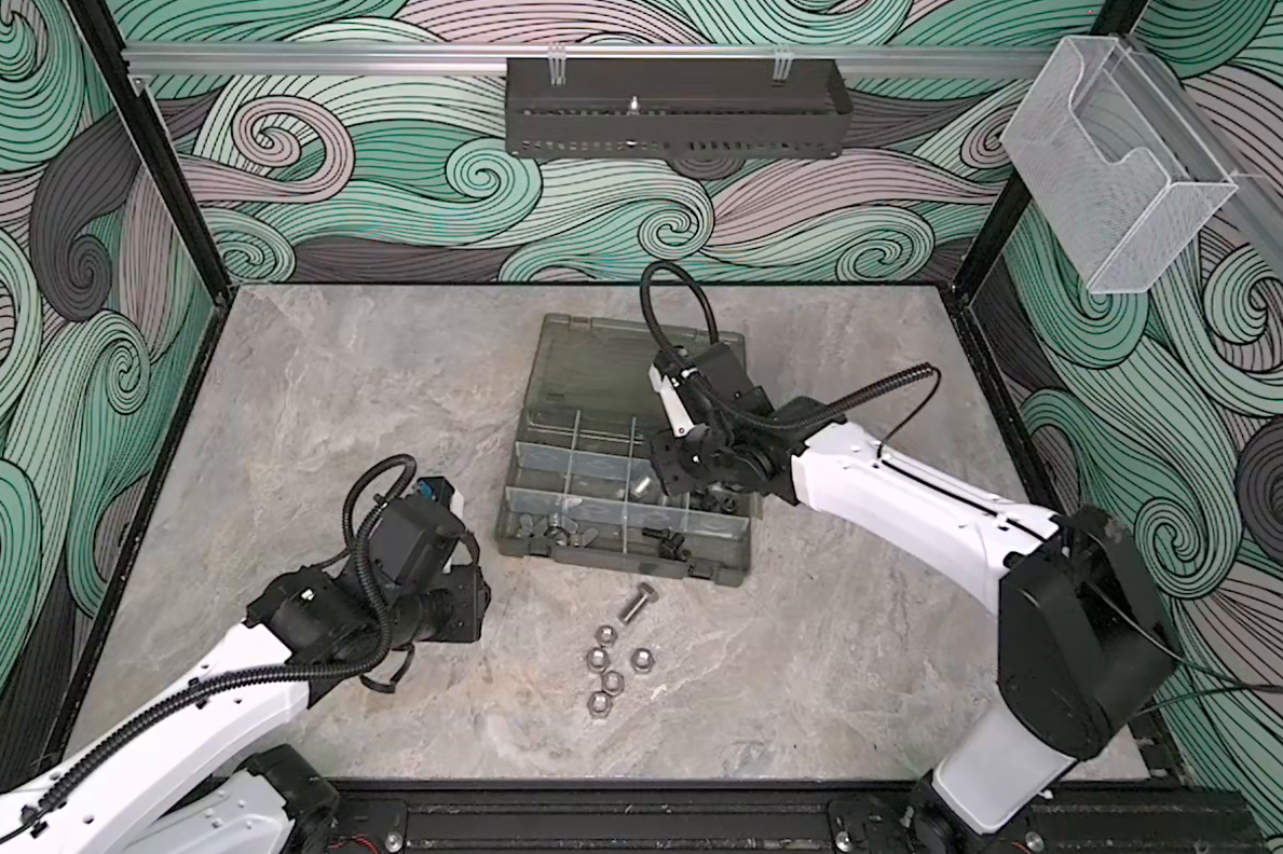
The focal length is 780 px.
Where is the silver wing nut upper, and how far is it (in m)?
(563, 531), 0.954 m
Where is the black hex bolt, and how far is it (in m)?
(672, 545), 0.939 m
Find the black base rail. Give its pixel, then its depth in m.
(881, 826), 0.751 m
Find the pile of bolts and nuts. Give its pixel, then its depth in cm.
(600, 705), 83.5 cm
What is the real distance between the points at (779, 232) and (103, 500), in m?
1.008
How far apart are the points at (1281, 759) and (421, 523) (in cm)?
84.2
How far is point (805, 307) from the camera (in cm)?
121.4
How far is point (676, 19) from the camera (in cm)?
95.1
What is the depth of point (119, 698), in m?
0.841
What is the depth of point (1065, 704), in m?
0.460
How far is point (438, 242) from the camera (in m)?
1.236
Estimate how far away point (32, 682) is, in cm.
84.1
